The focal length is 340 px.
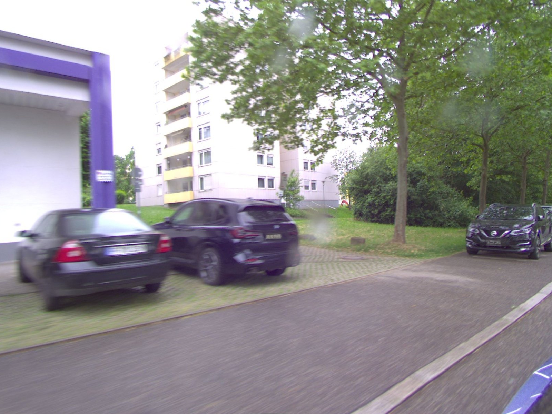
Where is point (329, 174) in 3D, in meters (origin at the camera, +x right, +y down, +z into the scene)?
(7.78, -4.61, 50.23)

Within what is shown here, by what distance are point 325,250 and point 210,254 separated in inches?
236

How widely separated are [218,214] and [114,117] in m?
5.49

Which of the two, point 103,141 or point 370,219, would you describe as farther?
point 370,219

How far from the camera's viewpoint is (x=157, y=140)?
44.6 m

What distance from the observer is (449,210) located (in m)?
24.4

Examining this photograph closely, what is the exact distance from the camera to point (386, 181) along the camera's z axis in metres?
24.7

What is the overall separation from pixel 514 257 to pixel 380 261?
407 cm

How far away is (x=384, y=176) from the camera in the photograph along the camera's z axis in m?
25.0

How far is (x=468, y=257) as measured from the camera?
10.1 m

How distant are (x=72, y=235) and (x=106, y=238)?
0.41 metres

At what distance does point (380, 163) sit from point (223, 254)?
20.9 meters

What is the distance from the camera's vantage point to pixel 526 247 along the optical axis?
31.5 ft

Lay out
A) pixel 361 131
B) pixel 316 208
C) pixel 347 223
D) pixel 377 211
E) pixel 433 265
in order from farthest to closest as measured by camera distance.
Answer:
pixel 316 208
pixel 377 211
pixel 347 223
pixel 361 131
pixel 433 265

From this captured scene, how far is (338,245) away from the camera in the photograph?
492 inches

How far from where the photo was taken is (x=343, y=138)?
1525 centimetres

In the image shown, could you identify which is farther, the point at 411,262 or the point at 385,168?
the point at 385,168

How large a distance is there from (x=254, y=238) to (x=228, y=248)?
19.6 inches

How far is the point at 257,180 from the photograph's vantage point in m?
38.8

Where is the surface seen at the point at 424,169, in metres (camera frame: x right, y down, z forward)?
(10.47, -2.53, 24.31)

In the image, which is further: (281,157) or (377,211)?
(281,157)

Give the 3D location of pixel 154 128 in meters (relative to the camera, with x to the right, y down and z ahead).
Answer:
(-16.07, -10.03, 44.99)

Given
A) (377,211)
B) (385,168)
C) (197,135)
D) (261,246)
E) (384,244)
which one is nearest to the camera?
(261,246)
